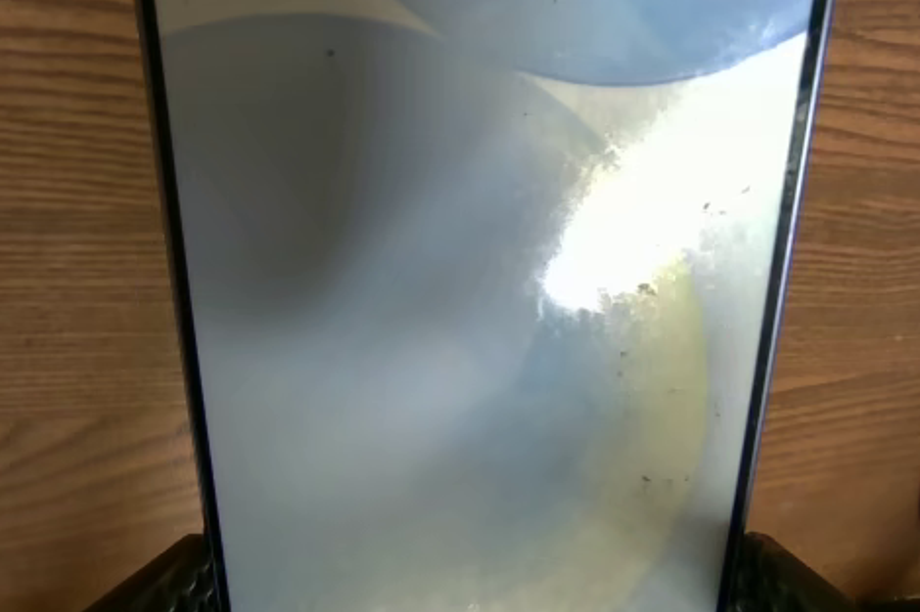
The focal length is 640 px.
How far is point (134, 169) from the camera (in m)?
0.224
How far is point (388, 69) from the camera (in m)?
0.074
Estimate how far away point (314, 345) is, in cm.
8.3
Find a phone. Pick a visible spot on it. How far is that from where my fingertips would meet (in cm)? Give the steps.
Where the fingertips would meet: pixel (443, 572), depth ≈ 9.5 cm
Phone: pixel (480, 173), depth ≈ 7.8 cm
Ahead = object depth − fingertip depth = 7.8 − 9.5 = -1.7 cm
Right of the fingertips ≈ 0.5 cm
Down from the fingertips ≈ -5.5 cm
Distance = √(ahead² + right² + down²) = √((-1.7)² + 0.5² + (-5.5)²) = 5.8 cm
